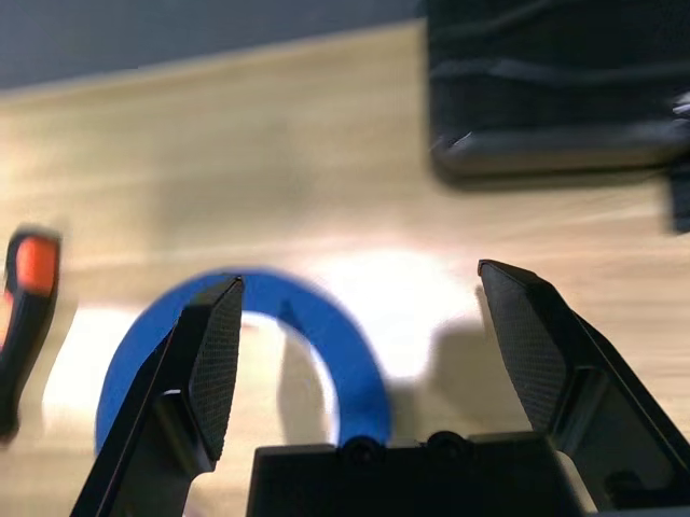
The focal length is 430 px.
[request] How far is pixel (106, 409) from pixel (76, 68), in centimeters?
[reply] A straight line from pixel (106, 409) to pixel (76, 68) would be 18.8 cm long.
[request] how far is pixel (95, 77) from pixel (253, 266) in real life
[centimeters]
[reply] distance from pixel (253, 266) to pixel (95, 77) is roughly 14.9 cm
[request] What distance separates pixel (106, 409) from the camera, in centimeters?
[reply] In this image, the depth of pixel (106, 409) is roughly 19.5 cm.
